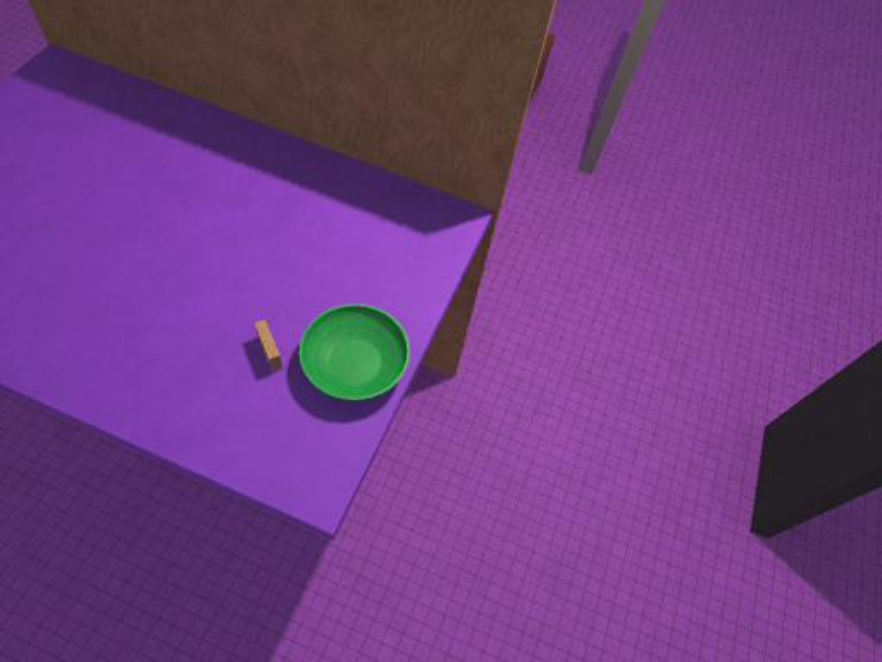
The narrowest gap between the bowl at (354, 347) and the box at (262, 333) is 3.3 cm.
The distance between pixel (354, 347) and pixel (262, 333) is 16.5 cm.
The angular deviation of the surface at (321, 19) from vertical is 0 deg.
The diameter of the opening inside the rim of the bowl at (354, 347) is 18.5 cm.
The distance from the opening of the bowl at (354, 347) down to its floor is 4.3 cm.
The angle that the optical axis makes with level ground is 58 deg.
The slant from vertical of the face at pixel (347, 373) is 88 deg.
